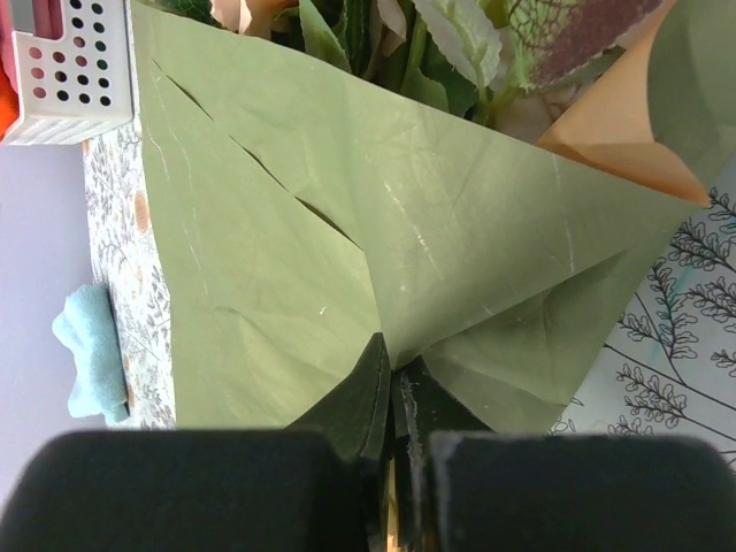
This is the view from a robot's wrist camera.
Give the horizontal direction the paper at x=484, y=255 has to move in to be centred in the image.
left
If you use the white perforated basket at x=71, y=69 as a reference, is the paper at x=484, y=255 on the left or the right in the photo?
right
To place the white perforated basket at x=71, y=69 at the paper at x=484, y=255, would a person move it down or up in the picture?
down
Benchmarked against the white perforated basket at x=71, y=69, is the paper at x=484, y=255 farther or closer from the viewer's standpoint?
closer
